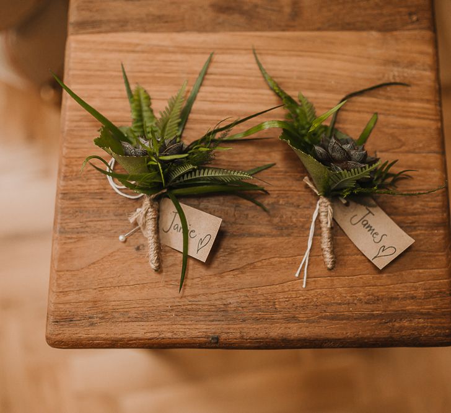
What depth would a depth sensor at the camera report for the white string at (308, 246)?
Roughly 36.3 centimeters.
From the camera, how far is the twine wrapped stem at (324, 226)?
Roughly 36.0 centimeters.
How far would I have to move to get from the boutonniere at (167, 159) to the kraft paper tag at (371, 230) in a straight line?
Roughly 12.4 centimeters.
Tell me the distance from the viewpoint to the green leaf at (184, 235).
Roughly 34.4 centimeters.
